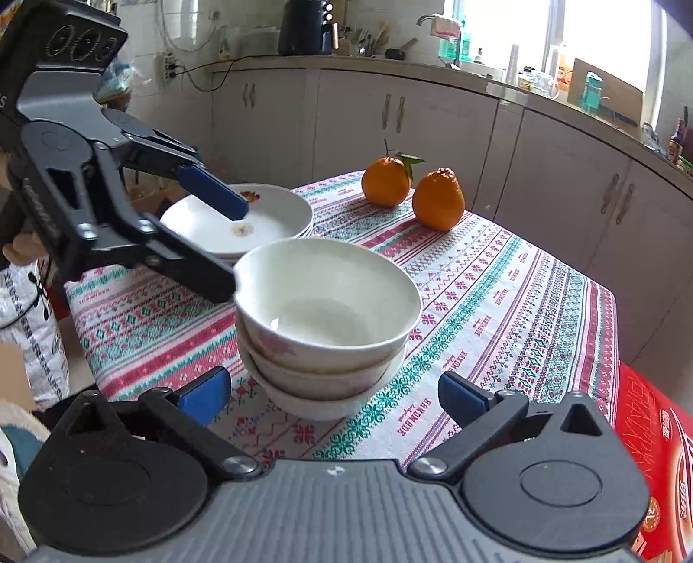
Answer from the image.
depth difference (the spot at pixel 261,122 farther than the spot at pixel 522,228) (centimeters) = 51.0
camera range to the spot at pixel 386,515 (centimeters) = 4.2
depth to the spot at pixel 585,171 (centimeters) = 70.8
distance from camera to the spot at pixel 111,166 (centimeters) = 11.3
the spot at pixel 157,68 camera depth (centimeters) = 121.1
the spot at pixel 322,266 depth (from camera) (centimeters) = 22.1
straight-line distance the spot at pixel 522,228 to the spot at pixel 322,266 (centimeters) = 99.0
